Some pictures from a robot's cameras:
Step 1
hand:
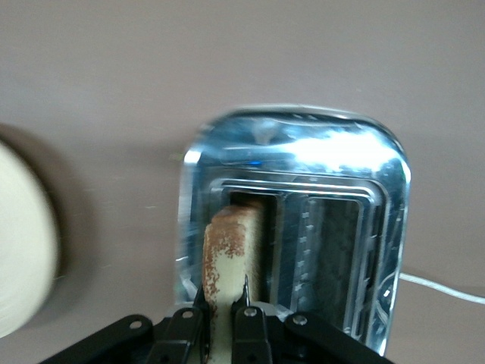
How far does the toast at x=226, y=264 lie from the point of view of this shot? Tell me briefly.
Roughly 12.6 cm from the viewpoint.

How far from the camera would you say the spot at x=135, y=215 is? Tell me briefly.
About 39.0 cm.

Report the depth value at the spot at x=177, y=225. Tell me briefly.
38.8 cm or so.

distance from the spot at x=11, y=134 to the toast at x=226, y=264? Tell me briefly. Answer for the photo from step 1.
About 40.6 cm apart.

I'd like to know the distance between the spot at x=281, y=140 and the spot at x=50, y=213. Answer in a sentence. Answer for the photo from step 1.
That's roughly 36.3 cm.

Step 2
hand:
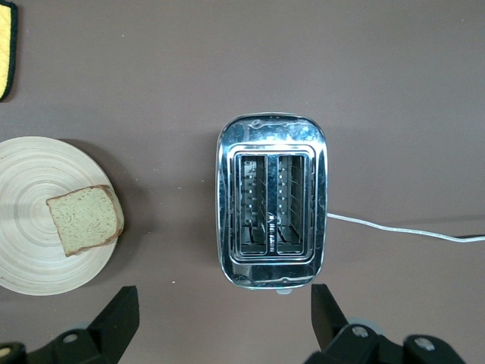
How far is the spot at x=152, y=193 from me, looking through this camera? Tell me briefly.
Around 58.1 cm.

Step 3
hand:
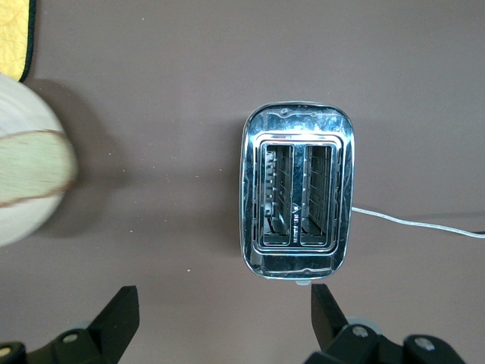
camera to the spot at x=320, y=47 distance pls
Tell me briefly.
Looks like 54.1 cm.

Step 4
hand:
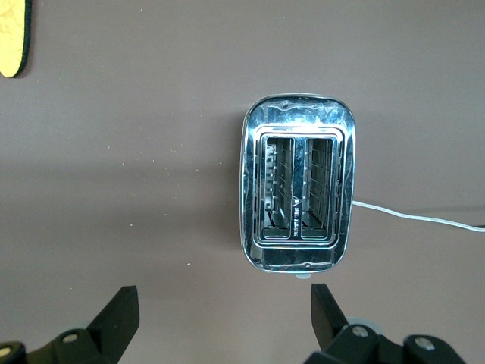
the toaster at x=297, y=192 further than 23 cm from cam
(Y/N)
Y.

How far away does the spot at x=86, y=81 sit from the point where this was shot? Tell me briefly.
Depth: 54.3 cm.

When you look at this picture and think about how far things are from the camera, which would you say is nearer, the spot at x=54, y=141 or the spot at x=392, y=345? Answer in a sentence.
The spot at x=392, y=345 is closer to the camera.

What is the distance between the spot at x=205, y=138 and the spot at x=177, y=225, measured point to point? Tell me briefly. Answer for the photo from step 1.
Looks like 22.3 cm.

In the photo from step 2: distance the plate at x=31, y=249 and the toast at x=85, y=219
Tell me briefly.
About 14.6 cm.

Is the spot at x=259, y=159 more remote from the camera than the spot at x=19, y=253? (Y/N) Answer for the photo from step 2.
N.

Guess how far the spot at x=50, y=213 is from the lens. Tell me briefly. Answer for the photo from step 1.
39.7 cm.

